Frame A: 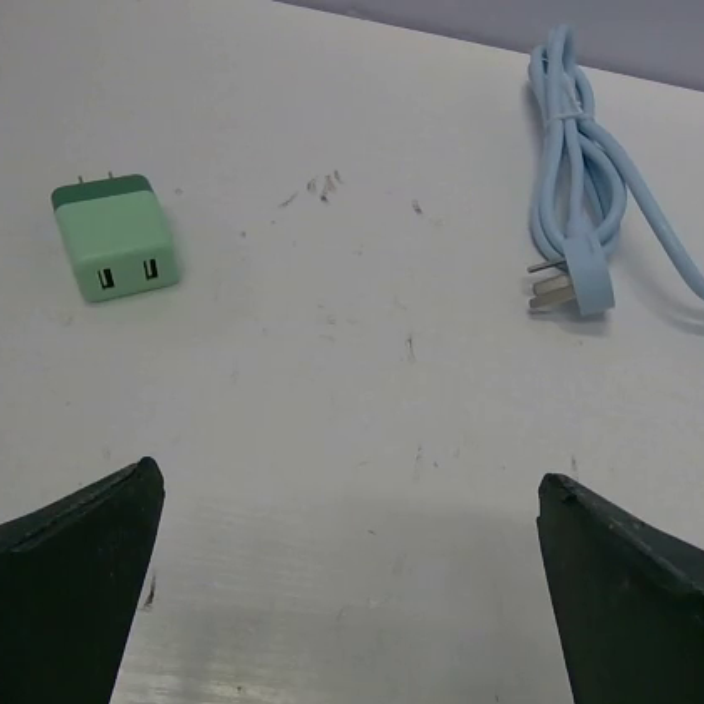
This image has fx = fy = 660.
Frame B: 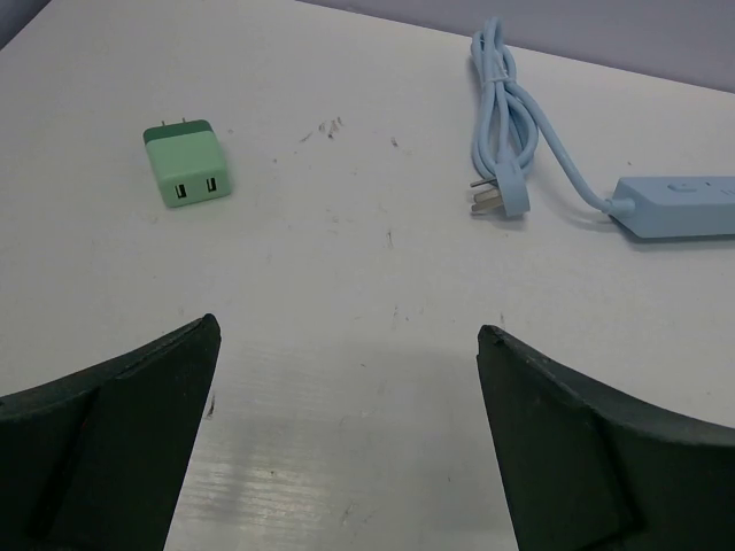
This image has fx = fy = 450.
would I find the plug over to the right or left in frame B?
Left.
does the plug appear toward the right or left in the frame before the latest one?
Left.
